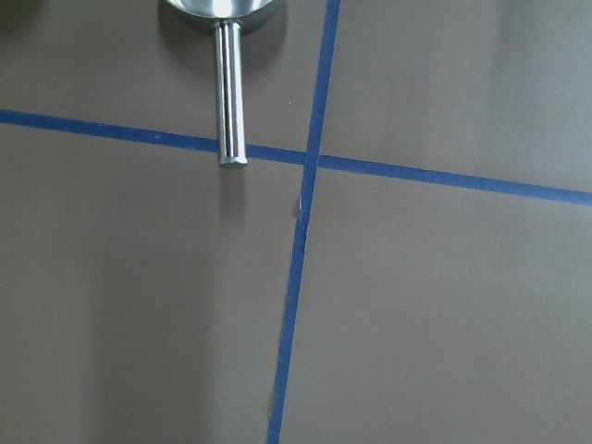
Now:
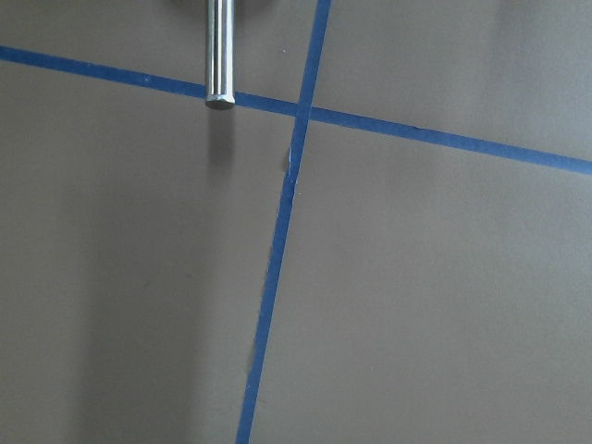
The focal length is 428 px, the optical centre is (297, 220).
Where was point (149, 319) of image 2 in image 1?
[169, 371]
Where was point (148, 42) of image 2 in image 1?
[157, 100]
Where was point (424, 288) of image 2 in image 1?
[437, 325]
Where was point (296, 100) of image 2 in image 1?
[304, 149]
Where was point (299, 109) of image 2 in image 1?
[307, 158]
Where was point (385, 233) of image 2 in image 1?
[397, 274]
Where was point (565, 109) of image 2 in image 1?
[566, 144]
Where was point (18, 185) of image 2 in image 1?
[35, 246]
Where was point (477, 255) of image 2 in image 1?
[488, 291]
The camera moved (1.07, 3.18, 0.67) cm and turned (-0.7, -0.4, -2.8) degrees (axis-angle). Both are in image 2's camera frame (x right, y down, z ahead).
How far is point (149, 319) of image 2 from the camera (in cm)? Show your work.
Match in image 1: (169, 371)
Lens distortion: small
Without the rotation = (169, 371) rotated by (0.7, 0.4, 2.8) degrees = (166, 359)
Disparity in y = 359 - 319 = 40 px
Pixels from centre = 359 - 220 = 139 px
Depth = (focal length × move down - pixels from centre × move ahead) / disparity = (428 × 3.18 - 139 × 0.67) / 40 = (1361.04 - 93.13) / 40 = 1267.91 / 40 = 31.7 cm
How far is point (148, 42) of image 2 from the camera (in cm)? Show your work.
Match in image 1: (157, 100)
Lens distortion: small
Without the rotation = (157, 100) rotated by (0.7, 0.4, 2.8) degrees = (166, 88)
Disparity in y = 88 - 42 = 46 px
Pixels from centre = 88 - 220 = -132 px
Depth = (focal length × move down - pixels from centre × move ahead) / disparity = (428 × 3.18 - (-132) × 0.67) / 46 = (1361.04 - (-88.44)) / 46 = 1449.48 / 46 = 31.5 cm
